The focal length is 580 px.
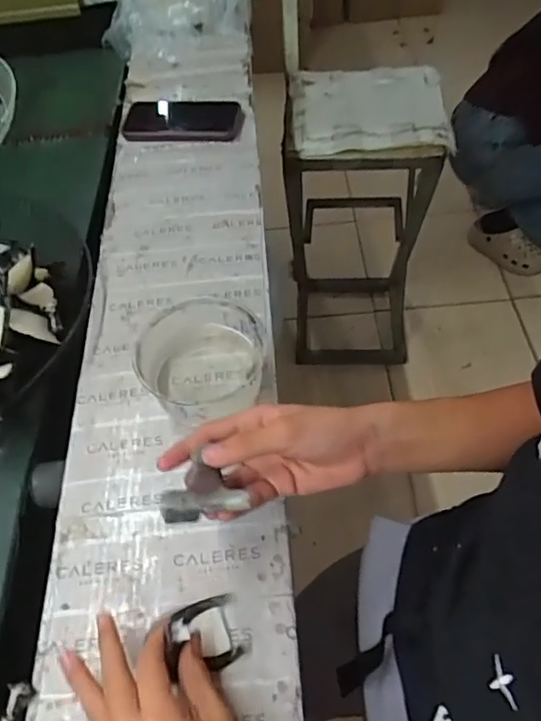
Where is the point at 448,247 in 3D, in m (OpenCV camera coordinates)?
(0.545, -0.347, 1.772)

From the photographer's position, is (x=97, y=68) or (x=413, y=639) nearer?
(x=413, y=639)

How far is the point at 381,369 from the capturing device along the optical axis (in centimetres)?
156.7

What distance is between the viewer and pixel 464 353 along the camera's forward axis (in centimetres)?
159.7

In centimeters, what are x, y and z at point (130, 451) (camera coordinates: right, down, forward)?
(-12.8, 8.3, 52.7)

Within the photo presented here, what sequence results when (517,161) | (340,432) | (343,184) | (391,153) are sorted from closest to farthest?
(340,432), (391,153), (343,184), (517,161)

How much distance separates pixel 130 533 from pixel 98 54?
1.006 metres

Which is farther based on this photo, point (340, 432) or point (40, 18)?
point (40, 18)

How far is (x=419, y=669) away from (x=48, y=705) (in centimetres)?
27.5

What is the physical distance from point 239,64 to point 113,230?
40.7 cm

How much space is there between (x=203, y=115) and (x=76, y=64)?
0.500 meters

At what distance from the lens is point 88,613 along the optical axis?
45.0 centimetres

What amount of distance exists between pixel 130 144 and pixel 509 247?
1318mm

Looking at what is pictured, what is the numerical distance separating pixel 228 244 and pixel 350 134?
521mm

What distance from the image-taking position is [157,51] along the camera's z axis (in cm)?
92.1

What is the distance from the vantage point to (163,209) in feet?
2.360

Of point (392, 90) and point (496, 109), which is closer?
point (392, 90)

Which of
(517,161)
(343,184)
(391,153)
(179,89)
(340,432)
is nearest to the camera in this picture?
(340,432)

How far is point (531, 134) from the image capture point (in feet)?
5.082

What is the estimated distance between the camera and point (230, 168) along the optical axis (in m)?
0.764

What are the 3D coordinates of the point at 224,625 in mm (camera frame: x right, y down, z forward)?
(-35, 200, 438)

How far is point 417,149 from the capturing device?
3.500ft

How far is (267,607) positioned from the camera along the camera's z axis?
445mm
